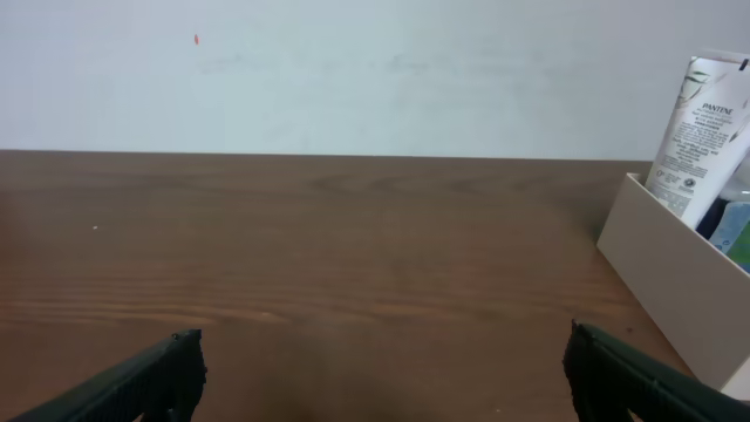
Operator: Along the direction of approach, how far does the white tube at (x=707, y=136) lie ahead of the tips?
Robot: 23.9 centimetres ahead.
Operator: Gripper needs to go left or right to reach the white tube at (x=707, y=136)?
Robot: Looks like right.
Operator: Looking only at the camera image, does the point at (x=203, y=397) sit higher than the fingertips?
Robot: No.
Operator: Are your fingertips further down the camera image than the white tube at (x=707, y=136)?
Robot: Yes.
